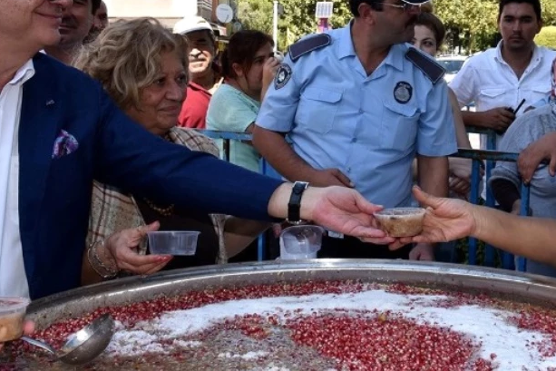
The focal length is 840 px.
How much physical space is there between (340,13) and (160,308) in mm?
34678

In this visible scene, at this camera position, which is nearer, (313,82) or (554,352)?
(554,352)

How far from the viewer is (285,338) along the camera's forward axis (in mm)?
2439

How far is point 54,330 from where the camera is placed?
8.20 feet

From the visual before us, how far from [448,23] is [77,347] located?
33294mm

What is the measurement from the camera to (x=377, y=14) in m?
4.70

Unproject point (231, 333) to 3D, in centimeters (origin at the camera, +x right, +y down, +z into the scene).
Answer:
(-13, 43, 250)

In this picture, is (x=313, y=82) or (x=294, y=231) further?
(x=313, y=82)

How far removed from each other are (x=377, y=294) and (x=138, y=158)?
972 millimetres

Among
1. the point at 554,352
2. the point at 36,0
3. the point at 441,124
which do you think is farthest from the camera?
the point at 441,124

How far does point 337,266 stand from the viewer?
2954 millimetres

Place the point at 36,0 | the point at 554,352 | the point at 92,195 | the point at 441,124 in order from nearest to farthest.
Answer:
the point at 554,352
the point at 36,0
the point at 92,195
the point at 441,124

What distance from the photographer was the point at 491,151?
4.68 m

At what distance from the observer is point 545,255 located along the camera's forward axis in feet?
9.56

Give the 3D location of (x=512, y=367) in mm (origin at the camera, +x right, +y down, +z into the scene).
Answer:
(602, 466, 2170)

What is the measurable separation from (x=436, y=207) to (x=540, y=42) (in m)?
15.2

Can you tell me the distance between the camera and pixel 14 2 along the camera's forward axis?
270cm

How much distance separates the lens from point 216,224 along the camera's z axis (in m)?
3.66

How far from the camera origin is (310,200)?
2938 mm

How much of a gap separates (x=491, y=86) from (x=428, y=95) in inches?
82.6

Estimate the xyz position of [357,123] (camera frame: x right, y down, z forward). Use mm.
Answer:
(451, -348, 4735)

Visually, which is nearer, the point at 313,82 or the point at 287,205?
the point at 287,205

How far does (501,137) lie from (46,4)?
3.91 metres
